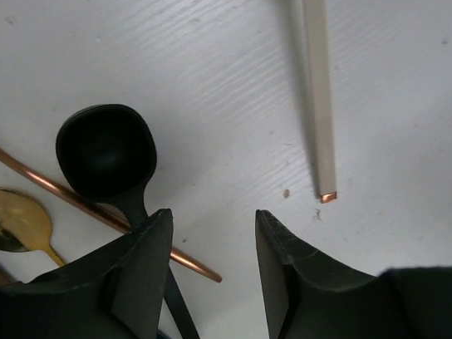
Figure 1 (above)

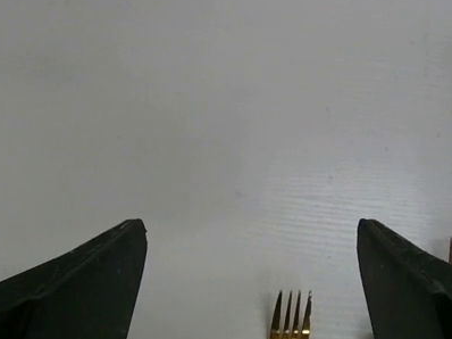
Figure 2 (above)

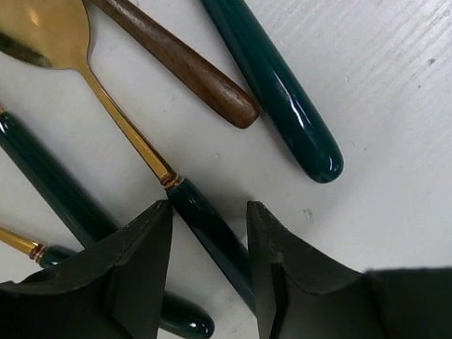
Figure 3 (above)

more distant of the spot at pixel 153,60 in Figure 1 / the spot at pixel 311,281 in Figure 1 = the spot at pixel 153,60 in Figure 1
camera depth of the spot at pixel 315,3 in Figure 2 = 313 mm
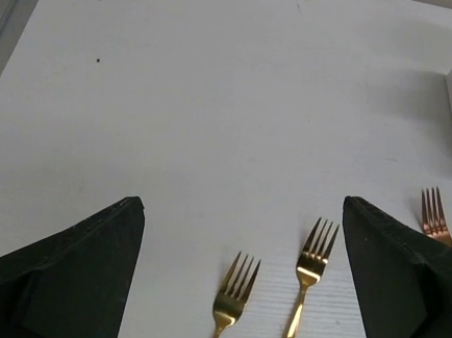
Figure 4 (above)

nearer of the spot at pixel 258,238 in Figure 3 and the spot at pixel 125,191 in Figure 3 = the spot at pixel 258,238 in Figure 3
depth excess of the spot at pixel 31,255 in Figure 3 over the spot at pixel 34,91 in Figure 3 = 23 mm
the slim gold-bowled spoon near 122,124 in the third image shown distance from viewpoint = 134 mm
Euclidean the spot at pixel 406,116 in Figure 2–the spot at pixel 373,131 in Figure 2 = 27 mm
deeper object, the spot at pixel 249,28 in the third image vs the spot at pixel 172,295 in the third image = the spot at pixel 172,295 in the third image
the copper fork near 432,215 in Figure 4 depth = 385 mm
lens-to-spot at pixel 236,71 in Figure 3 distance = 128 mm
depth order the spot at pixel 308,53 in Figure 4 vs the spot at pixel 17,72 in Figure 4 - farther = the spot at pixel 308,53 in Figure 4
